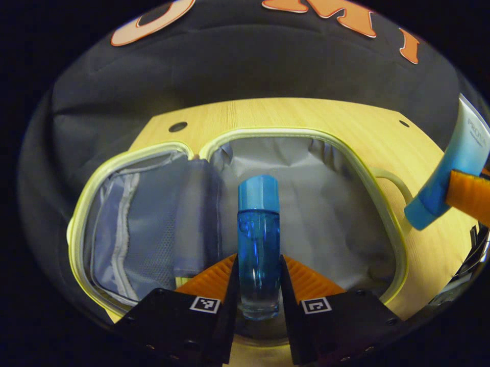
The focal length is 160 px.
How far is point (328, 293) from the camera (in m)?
0.072
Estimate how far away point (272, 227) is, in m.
0.137
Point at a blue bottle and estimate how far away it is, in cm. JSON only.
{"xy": [258, 218], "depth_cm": 13.6}
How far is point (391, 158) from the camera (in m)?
0.309
